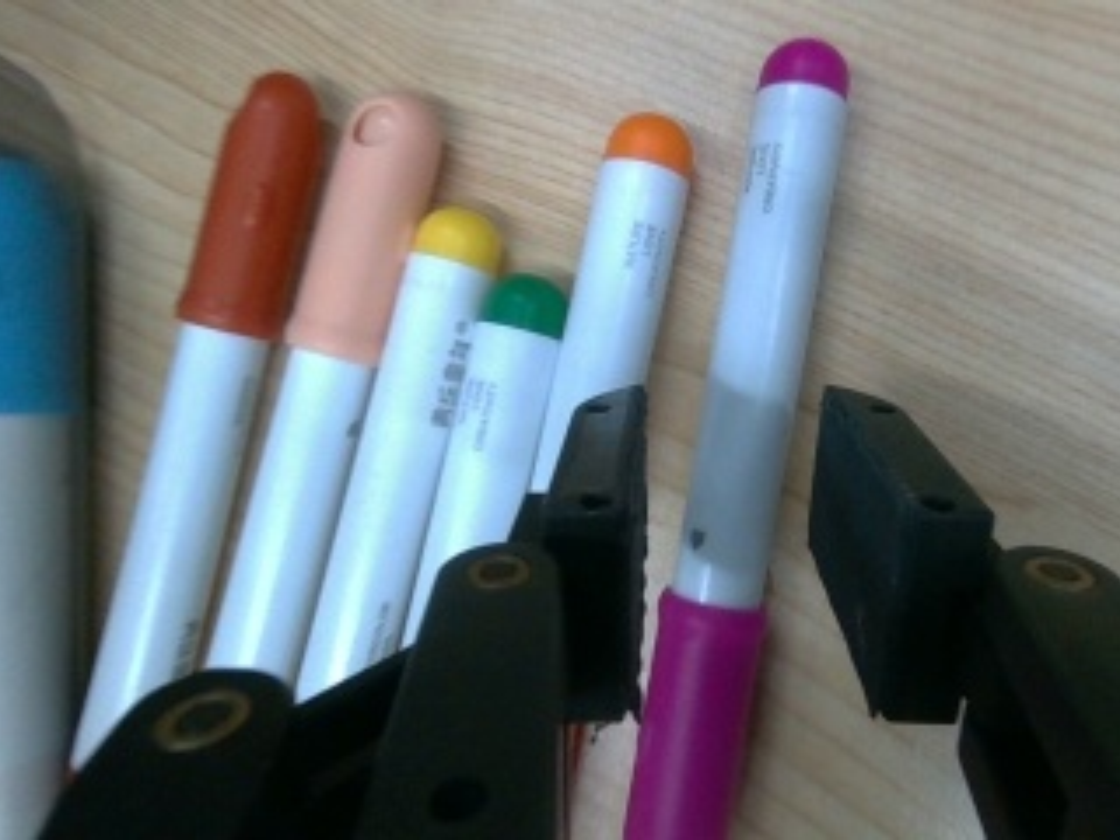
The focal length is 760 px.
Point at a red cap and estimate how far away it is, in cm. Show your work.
Position in the image: (253, 229)
Endpoints: (226, 331), (295, 78)
Apparent span = sqrt((295 - 226)^2 + (331 - 78)^2) = 262 px
Real span: about 4.7 cm
Depth = focal length * real span / apparent span = 760 * 4.7 / 262 = 13.6 cm
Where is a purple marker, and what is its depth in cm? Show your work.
Position in the image: (712, 617)
Endpoints: (701, 435), (787, 449)
Apparent span = sqrt((787 - 701)^2 + (449 - 435)^2) = 87 px
Real span: about 1.4 cm
Depth = focal length * real span / apparent span = 760 * 1.4 / 87 = 12.2 cm
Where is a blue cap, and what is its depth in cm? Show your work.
Position in the image: (15, 243)
Endpoints: (19, 162), (19, 411)
Apparent span = 411 - 162 = 249 px
Real span: about 4.7 cm
Depth = focal length * real span / apparent span = 760 * 4.7 / 249 = 14.3 cm
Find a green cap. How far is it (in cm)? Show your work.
Position in the image: (526, 299)
Endpoints: (490, 293), (565, 312)
Apparent span = sqrt((565 - 490)^2 + (312 - 293)^2) = 77 px
Real span: about 1.3 cm
Depth = focal length * real span / apparent span = 760 * 1.3 / 77 = 12.8 cm
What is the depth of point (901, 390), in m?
0.127
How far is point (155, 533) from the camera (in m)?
0.136
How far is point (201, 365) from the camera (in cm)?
13.5
